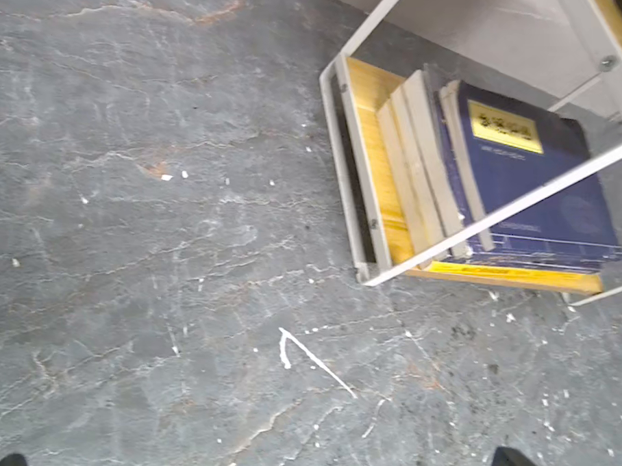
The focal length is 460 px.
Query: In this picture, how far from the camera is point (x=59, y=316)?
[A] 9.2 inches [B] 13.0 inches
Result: A
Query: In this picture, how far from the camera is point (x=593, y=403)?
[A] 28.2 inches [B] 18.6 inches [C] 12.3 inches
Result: B
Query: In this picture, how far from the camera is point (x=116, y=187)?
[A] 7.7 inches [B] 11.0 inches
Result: B
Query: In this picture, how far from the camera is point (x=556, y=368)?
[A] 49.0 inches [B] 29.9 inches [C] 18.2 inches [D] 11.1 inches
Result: C
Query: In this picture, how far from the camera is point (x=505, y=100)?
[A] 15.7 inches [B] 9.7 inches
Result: A
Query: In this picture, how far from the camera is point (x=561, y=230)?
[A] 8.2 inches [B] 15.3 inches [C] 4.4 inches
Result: B
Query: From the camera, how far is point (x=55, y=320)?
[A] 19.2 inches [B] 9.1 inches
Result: B
